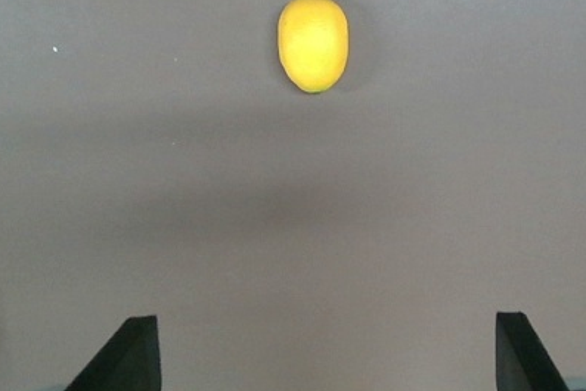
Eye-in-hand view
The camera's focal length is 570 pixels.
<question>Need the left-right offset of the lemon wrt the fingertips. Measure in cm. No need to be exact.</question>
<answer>left by 3 cm</answer>
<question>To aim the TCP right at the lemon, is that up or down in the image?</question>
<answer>up</answer>
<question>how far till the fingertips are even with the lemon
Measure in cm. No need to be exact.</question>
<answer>approx. 34 cm</answer>
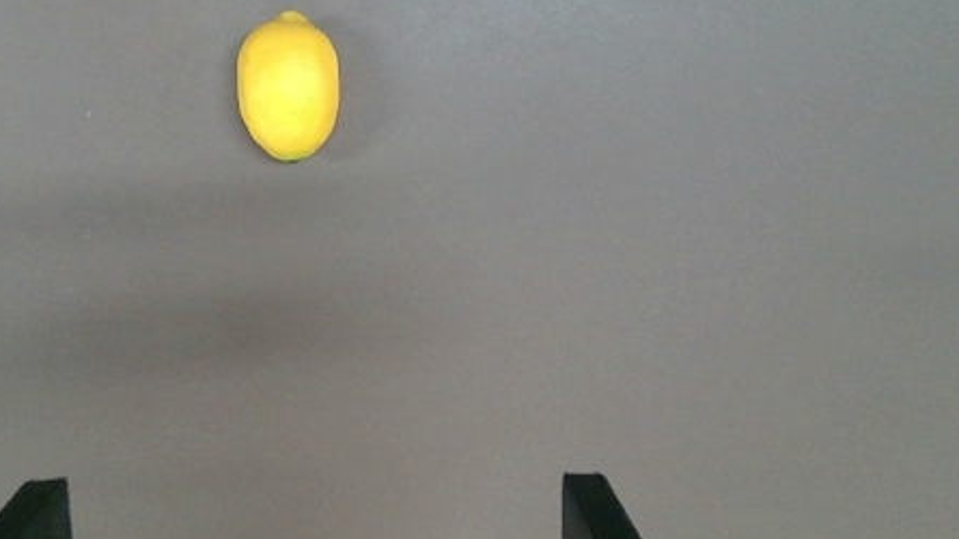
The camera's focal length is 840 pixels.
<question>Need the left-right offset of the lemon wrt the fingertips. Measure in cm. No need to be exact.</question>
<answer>left by 4 cm</answer>
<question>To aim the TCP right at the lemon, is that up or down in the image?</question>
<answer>up</answer>
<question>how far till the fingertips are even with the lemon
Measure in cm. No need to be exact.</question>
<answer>approx. 34 cm</answer>
